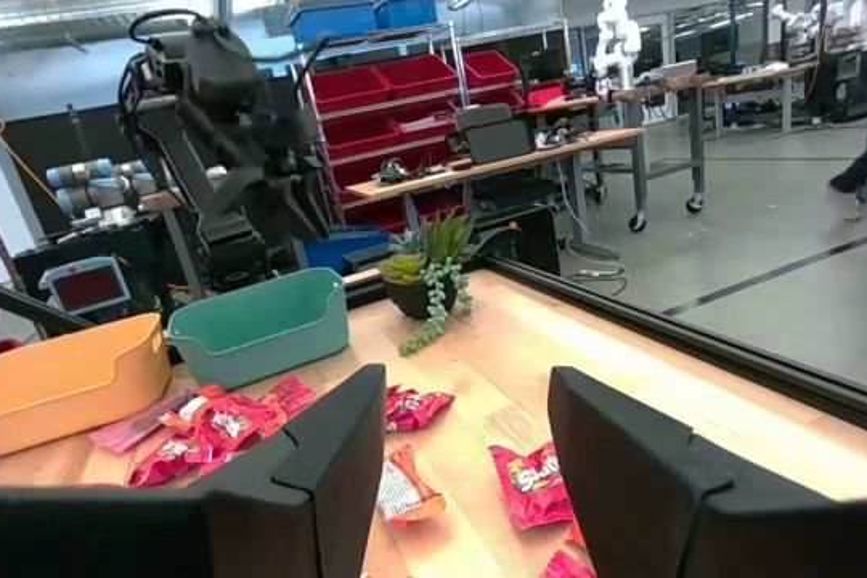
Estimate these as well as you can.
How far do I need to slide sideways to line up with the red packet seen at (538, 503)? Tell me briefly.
Close to 6.0 cm to the right.
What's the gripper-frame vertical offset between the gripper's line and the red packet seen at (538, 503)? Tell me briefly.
17.5 cm down in the wrist view.
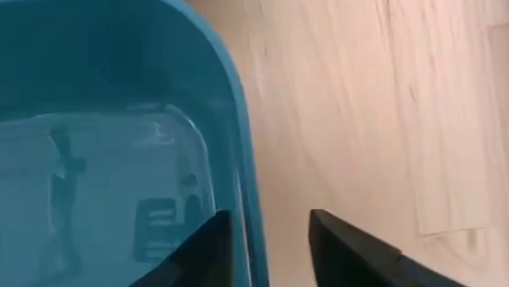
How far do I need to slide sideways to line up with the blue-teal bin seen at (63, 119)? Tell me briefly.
Close to 8.7 cm to the left.
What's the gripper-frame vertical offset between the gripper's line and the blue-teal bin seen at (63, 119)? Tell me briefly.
1.8 cm up in the wrist view.
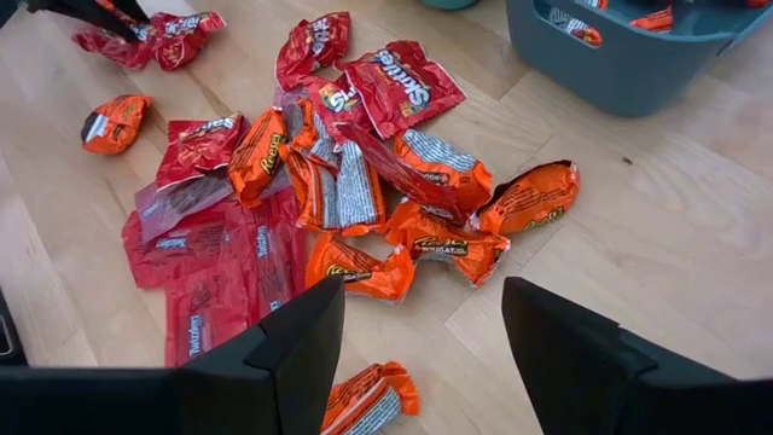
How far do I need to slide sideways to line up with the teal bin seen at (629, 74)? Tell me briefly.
Close to 12.1 cm to the right.
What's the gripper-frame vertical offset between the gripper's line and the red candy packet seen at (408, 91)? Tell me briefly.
4.3 cm up in the wrist view.
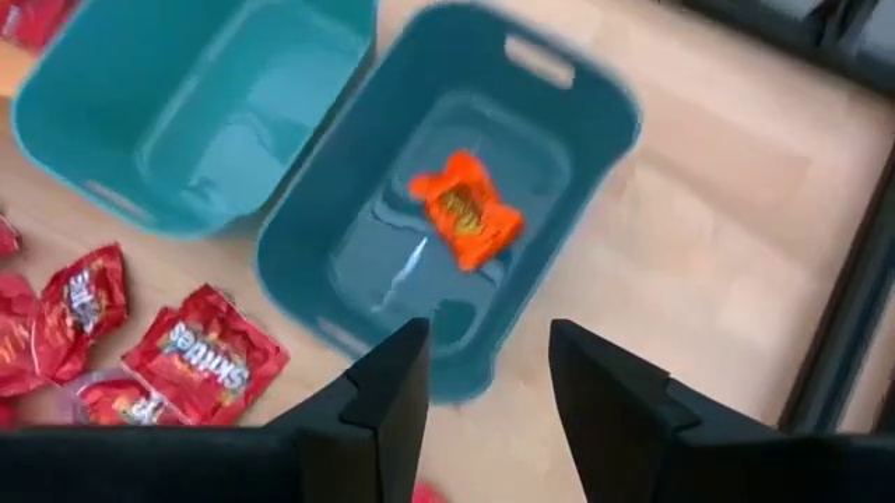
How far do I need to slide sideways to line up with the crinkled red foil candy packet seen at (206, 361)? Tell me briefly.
Close to 16.6 cm to the left.
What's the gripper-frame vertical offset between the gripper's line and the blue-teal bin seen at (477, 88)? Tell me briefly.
5.3 cm up in the wrist view.
